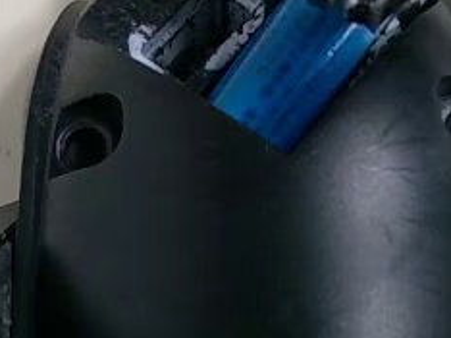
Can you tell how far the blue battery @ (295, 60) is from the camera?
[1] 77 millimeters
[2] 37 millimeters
1
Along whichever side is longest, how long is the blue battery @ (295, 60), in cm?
1.5 centimeters.
